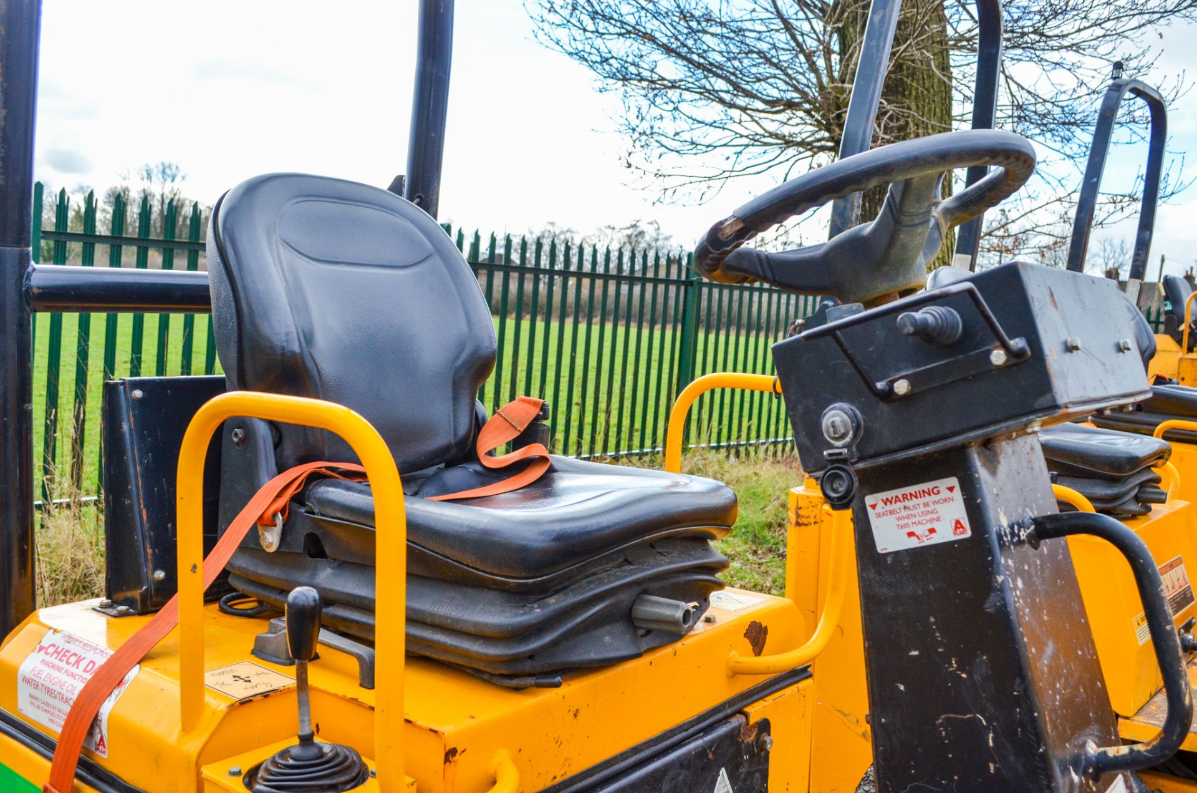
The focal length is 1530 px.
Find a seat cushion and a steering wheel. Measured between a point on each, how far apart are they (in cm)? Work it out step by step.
Seat cushion: at (543, 516), depth ≈ 158.5 cm
Steering wheel: at (881, 238), depth ≈ 162.1 cm
Difference across the image ≈ 46.2 cm
Depth difference = 162.1 - 158.5 = 3.6 cm
Total distance = sqrt(difference across the image^2 + depth difference^2) = sqrt(46.2^2 + 3.6^2) = 46.3 cm
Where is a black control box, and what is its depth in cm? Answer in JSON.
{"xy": [960, 367], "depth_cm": 140.4}
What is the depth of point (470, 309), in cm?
214.0
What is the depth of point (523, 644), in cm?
155.9
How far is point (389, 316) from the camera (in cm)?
202.7
